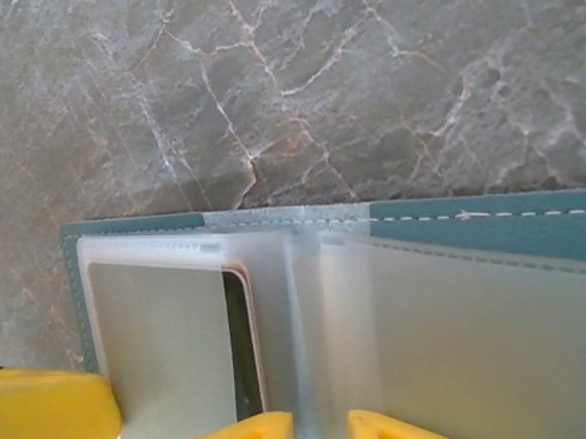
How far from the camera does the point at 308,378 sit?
0.315ft

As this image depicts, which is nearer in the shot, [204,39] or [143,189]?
[204,39]

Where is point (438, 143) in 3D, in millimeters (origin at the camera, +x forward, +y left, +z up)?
(80, -22, 12)

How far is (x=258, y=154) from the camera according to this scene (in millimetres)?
103

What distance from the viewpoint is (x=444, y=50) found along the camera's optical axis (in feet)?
0.252

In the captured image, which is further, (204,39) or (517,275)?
(204,39)

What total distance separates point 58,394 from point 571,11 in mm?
120

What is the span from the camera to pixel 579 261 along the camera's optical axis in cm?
6.5

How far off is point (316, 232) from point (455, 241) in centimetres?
2.6

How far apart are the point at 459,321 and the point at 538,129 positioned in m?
0.030

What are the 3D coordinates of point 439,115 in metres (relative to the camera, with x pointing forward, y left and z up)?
(0.079, -0.022, 0.016)

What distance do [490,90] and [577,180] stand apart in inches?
0.68

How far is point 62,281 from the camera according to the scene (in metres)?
0.163

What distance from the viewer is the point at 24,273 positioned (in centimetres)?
17.8

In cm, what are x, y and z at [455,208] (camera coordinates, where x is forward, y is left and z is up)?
(7.7, -2.4, 0.2)

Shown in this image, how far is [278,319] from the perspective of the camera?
3.77 inches

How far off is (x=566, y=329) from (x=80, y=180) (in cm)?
12.4

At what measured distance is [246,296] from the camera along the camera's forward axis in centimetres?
9.6

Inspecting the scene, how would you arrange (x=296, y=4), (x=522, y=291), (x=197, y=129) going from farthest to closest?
(x=197, y=129) → (x=296, y=4) → (x=522, y=291)

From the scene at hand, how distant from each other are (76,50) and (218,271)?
0.241 feet

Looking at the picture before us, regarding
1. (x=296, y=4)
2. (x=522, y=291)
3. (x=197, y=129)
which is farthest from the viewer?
(x=197, y=129)

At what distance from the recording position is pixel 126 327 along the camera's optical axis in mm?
120
